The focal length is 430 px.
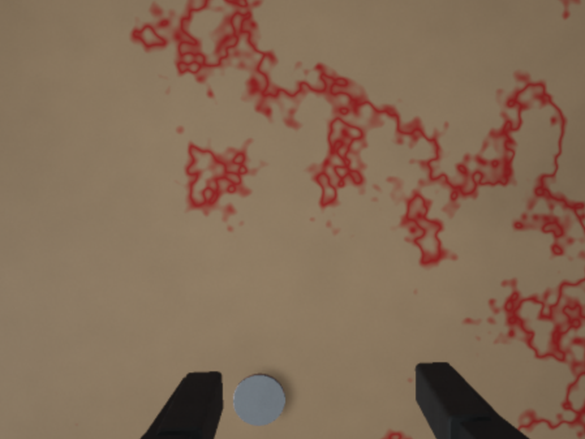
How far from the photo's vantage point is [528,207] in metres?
0.192

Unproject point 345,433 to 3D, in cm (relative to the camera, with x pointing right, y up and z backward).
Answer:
(2.5, -9.8, -20.2)

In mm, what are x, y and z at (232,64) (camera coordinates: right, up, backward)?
(-26, 69, -187)

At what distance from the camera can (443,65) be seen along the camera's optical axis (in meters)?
0.186

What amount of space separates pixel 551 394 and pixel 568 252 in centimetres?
6.8

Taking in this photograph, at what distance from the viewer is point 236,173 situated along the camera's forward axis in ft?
0.627

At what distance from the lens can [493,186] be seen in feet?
0.628

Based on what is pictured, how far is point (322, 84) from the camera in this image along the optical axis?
7.37 inches

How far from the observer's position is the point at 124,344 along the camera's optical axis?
19.8 centimetres

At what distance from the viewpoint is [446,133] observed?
0.621ft

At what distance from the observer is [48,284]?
0.196m
